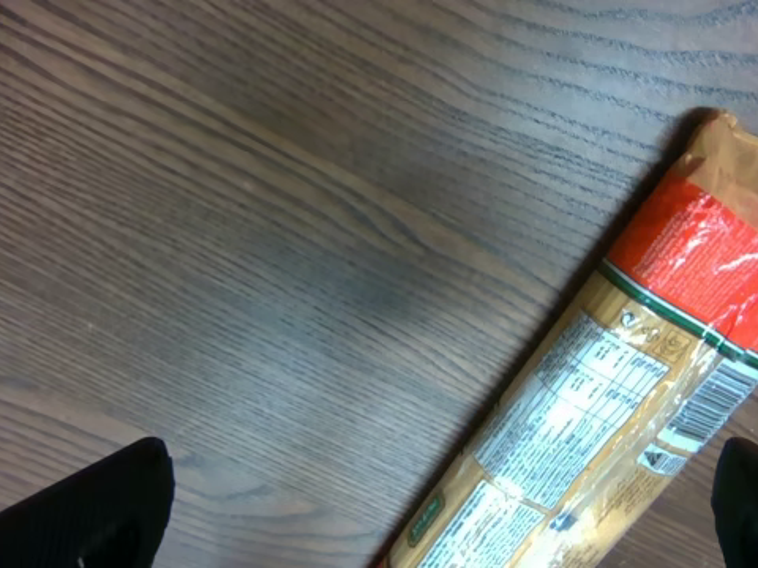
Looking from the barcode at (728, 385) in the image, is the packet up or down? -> Up
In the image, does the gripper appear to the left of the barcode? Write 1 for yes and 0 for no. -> 1
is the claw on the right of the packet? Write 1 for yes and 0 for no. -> 0
